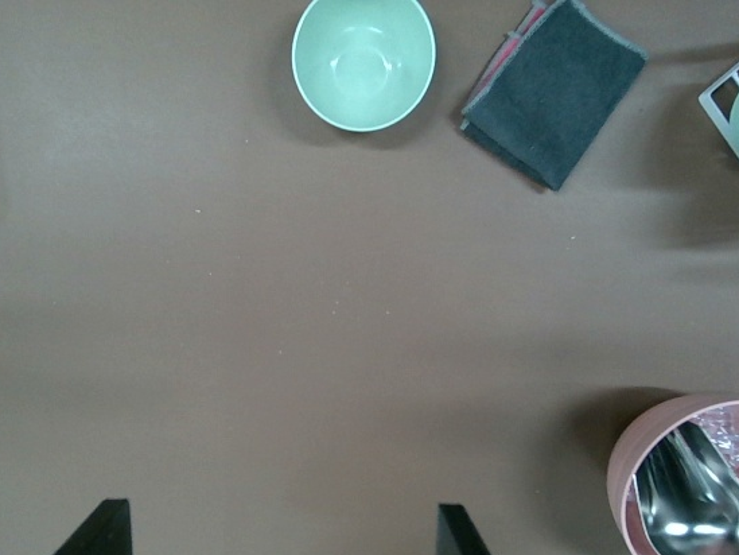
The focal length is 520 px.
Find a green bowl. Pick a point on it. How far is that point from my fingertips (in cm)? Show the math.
Where the fingertips would meet: at (288, 515), depth: about 16.4 cm
Green bowl: at (362, 53), depth: about 47.6 cm
Ahead = object depth - fingertip depth = 47.6 - 16.4 = 31.2 cm
Right of the fingertips: about 4.8 cm
Down from the fingertips: about -31.0 cm
Total distance = sqrt(ahead^2 + right^2 + down^2) = sqrt(31.2^2 + 4.8^2 + (-31.0)^2) = 44.2 cm
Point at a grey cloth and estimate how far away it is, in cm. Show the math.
Location: (548, 101)
Edge pixels: (507, 58), (602, 124)
Span in pixels = sqrt((602 - 507)^2 + (124 - 58)^2) = 116 px
Real span: about 10.9 cm
Depth = focal length * real span / span in pixels = 520 * 10.9 / 116 = 48.9 cm
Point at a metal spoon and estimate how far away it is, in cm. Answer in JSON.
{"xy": [693, 504], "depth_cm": 49.6}
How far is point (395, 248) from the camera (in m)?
0.520
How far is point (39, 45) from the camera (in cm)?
49.1
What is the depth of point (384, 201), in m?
0.511
